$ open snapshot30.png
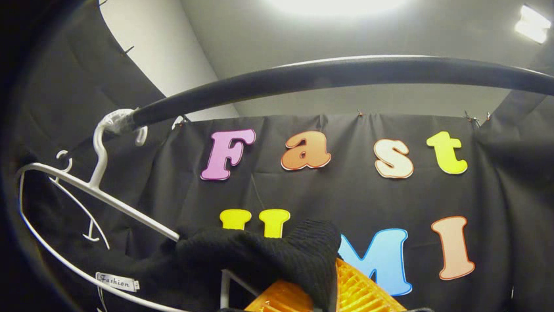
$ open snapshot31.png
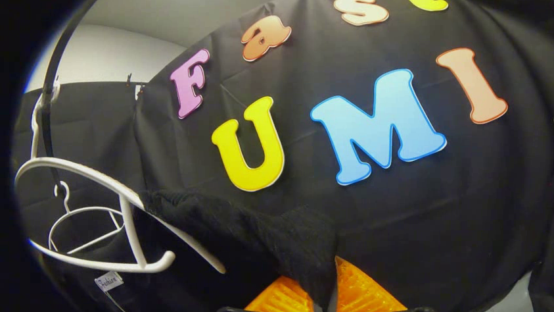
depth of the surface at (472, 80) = 35.4 centimetres
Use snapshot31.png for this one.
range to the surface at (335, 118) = 56.2 centimetres
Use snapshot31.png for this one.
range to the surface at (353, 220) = 50.2 centimetres
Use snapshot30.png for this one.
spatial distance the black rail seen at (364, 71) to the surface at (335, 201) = 72.0 centimetres
